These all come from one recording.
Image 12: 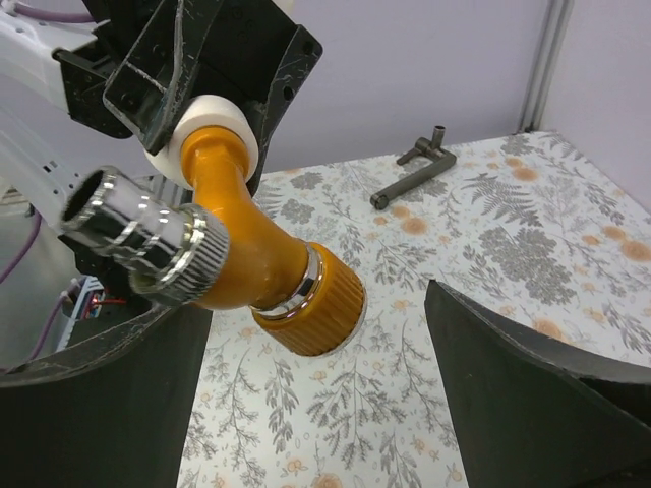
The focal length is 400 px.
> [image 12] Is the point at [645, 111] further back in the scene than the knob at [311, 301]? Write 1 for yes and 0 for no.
1
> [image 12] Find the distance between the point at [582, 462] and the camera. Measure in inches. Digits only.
2.6
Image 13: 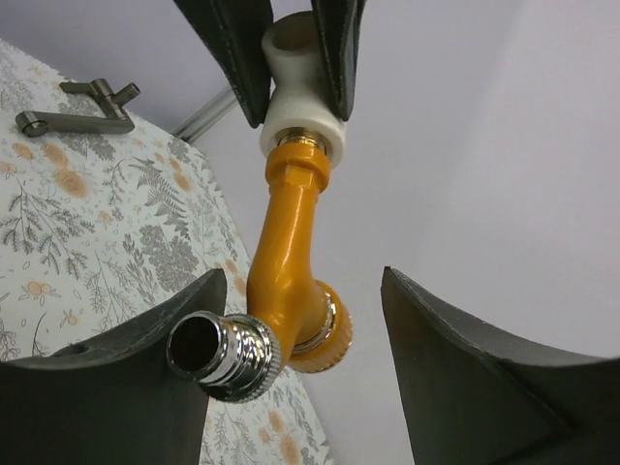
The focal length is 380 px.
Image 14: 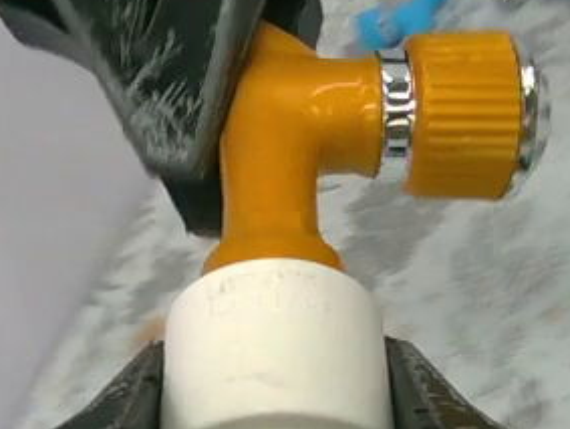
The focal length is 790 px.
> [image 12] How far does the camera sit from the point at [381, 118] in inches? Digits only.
31.5
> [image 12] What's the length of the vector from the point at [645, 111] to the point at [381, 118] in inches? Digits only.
16.6
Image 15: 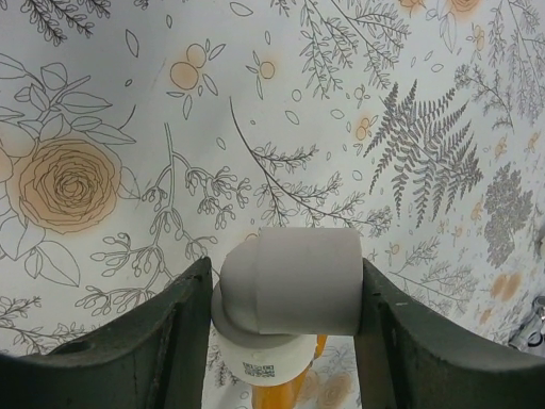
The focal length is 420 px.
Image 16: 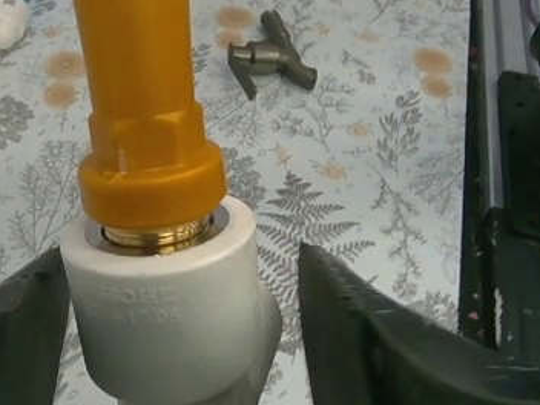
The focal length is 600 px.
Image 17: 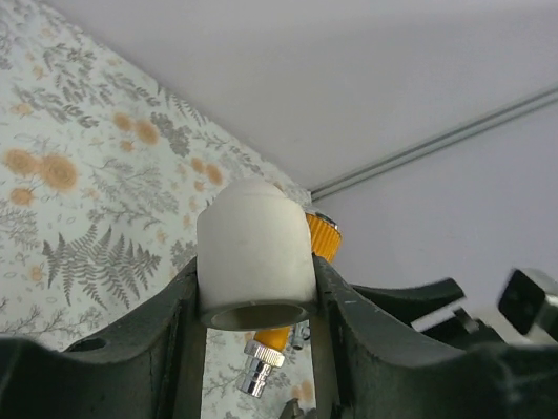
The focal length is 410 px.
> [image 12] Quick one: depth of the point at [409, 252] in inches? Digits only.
23.1
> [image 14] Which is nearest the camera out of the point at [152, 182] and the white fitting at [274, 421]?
white fitting at [274, 421]
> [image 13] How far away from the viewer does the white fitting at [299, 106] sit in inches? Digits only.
6.0
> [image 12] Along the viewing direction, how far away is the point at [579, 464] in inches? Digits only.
2.7
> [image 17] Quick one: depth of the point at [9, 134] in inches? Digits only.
16.5
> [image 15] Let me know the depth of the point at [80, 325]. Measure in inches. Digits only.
7.4
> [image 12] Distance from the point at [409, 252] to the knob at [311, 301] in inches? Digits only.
18.8
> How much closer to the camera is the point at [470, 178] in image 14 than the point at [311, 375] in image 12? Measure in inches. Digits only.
11.9
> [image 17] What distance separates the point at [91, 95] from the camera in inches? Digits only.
21.1
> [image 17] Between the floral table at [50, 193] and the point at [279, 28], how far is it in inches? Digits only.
15.7
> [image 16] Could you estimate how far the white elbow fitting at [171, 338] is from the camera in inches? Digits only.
4.1
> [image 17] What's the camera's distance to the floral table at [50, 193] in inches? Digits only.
17.2
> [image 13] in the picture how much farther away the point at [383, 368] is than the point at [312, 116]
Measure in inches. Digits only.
17.7
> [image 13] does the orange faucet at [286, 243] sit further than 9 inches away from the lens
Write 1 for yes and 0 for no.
0
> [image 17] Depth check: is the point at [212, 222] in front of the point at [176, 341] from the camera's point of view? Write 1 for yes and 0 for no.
0
